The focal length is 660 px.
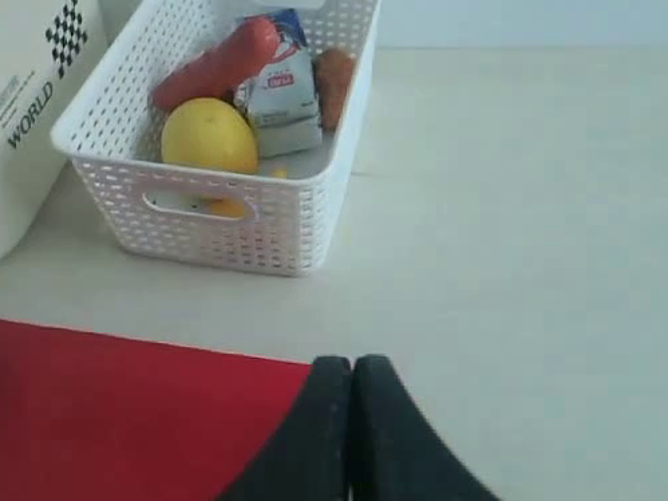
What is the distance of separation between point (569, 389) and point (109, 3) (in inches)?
16.73

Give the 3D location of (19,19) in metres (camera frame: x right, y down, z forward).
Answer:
(-0.168, -0.124, 0.355)

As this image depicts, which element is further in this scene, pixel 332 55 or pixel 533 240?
pixel 332 55

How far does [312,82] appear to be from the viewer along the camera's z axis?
428 mm

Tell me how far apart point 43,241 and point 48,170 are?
4.6 centimetres

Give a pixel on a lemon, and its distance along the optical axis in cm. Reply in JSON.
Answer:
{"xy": [206, 134], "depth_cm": 38.2}

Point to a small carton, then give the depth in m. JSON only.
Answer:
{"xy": [280, 98], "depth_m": 0.412}

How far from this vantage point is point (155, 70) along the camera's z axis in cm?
42.6

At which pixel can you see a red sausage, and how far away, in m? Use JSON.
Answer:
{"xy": [217, 60], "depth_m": 0.400}

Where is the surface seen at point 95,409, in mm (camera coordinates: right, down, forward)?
(-118, 78, 335)

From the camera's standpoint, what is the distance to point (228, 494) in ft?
0.248

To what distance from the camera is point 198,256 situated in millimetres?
385

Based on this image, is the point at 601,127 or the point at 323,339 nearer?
the point at 323,339

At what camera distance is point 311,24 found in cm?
47.8

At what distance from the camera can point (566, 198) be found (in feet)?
1.367

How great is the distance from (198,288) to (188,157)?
0.251 ft

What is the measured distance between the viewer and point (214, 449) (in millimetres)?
321

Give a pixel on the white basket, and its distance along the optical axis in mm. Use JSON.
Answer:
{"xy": [217, 228], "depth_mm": 357}

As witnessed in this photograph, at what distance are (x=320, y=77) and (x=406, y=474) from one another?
0.402 metres

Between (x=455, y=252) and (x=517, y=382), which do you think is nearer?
(x=517, y=382)

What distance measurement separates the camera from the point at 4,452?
12.67 inches
